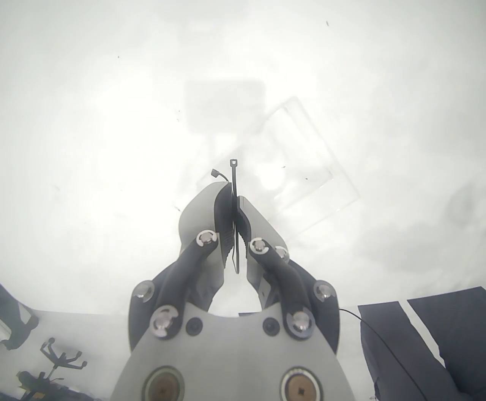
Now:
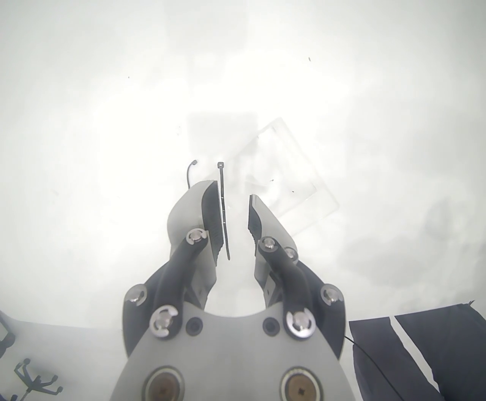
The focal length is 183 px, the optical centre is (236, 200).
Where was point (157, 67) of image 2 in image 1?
[149, 41]
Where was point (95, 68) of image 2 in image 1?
[81, 48]
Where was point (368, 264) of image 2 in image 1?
[384, 252]
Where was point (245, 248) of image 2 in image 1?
hidden
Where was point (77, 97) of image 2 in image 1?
[65, 83]
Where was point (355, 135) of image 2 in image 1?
[379, 113]
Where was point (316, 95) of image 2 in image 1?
[336, 67]
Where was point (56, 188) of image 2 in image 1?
[55, 182]
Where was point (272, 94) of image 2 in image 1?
[284, 67]
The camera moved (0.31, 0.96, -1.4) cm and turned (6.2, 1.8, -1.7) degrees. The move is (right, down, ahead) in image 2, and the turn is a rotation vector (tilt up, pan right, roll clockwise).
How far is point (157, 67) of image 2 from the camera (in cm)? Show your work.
In image 1: (149, 41)
Lens distortion: too large to triangulate
Depth by eye ≈ 15.9 cm
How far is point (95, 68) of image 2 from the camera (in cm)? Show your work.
In image 1: (81, 48)
Lens distortion: too large to triangulate
Depth by eye ≈ 16.0 cm
